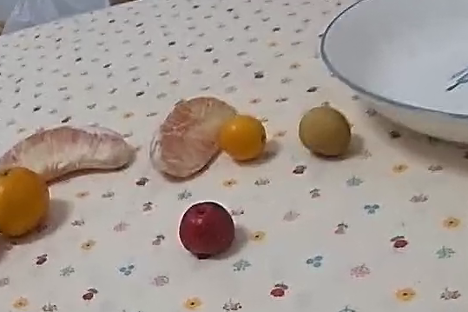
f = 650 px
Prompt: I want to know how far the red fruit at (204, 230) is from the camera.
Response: The camera is 0.283 metres from the red fruit at (204, 230).

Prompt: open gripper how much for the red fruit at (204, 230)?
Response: 0.025 metres or so.

